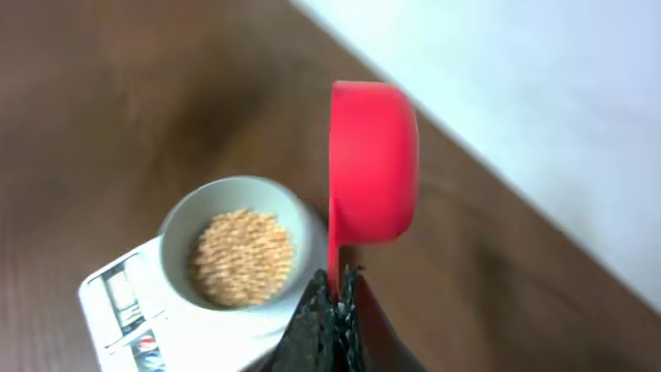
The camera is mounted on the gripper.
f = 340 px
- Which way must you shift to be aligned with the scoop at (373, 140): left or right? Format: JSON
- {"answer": "right"}
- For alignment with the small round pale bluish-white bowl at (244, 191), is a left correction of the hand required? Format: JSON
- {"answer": true}
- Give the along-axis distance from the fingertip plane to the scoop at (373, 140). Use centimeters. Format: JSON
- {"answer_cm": 2.9}
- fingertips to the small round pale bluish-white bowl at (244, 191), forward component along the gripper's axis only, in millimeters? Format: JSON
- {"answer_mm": 212}
